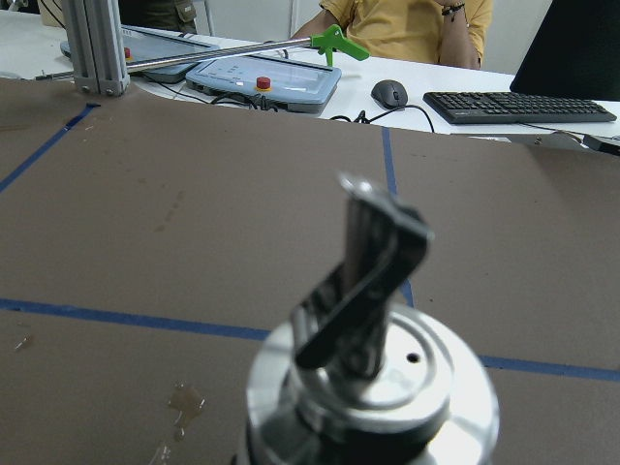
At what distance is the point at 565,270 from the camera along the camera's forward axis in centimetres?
43.6

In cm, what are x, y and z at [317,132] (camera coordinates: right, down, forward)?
(0.8, -13.6, 61.6)

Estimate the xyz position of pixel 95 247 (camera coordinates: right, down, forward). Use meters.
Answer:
(-0.187, 0.014, 0.389)

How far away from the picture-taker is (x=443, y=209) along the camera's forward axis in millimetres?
498

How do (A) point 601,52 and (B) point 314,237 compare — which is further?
(A) point 601,52

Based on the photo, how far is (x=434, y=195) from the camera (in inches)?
20.48

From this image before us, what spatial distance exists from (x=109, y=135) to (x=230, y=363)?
36.8 cm

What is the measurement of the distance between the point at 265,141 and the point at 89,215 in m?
0.239

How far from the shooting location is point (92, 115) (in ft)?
1.900

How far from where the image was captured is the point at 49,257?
37.4 centimetres

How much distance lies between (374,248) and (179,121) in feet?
1.675

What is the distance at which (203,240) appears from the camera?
1.352 ft

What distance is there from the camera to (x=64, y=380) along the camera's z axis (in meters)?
0.288

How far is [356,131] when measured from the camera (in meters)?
0.633

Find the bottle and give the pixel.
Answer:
(372, 387)

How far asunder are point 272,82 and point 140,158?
49.7 cm

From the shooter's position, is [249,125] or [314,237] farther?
[249,125]

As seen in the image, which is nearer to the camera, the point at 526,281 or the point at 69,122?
the point at 526,281
